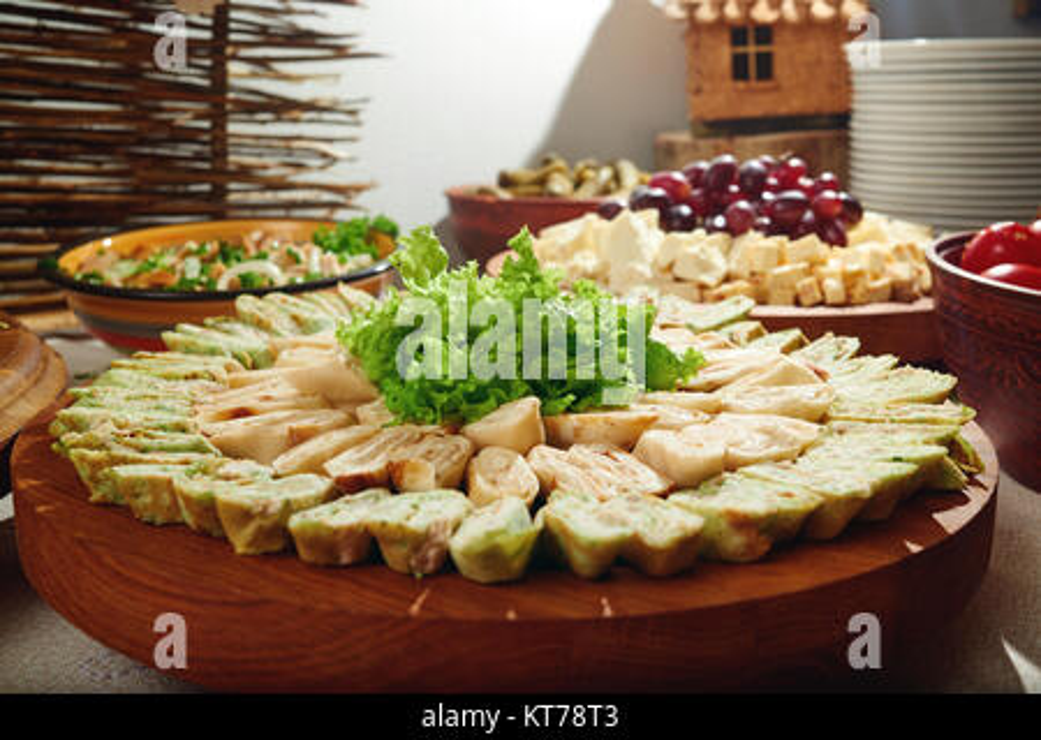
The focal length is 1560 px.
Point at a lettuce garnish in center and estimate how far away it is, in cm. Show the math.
Position in the image: (491, 338)
Edge pixels: (343, 324), (699, 357)
Apparent size = √((699 - 343)² + (357 - 324)²) = 358 px
Actual size ≈ 17.6 cm
Depth = focal length · actual size / apparent size = 1560 · 17.6 / 358 = 76.7 cm
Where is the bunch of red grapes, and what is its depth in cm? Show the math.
Position in the image: (748, 200)
Edge pixels: (604, 202), (861, 206)
Apparent size = √((861 - 604)² + (206 - 202)²) = 257 px
Actual size ≈ 18.6 cm
Depth = focal length · actual size / apparent size = 1560 · 18.6 / 257 = 112.9 cm
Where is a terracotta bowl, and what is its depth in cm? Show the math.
Position in the image: (176, 308)
Edge pixels: (65, 294), (385, 262)
Apparent size = √((385 - 65)² + (294 - 262)²) = 322 px
Actual size ≈ 21.2 cm
Depth = focal length · actual size / apparent size = 1560 · 21.2 / 322 = 102.7 cm
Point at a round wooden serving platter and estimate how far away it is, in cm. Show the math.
Position in the image: (500, 620)
Edge pixels: (35, 586), (958, 607)
Apparent size = √((958 - 35)² + (607 - 586)²) = 923 px
Actual size ≈ 38.9 cm
Depth = focal length · actual size / apparent size = 1560 · 38.9 / 923 = 65.7 cm
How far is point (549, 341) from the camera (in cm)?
76.7
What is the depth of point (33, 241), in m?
1.312
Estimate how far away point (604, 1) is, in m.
1.640
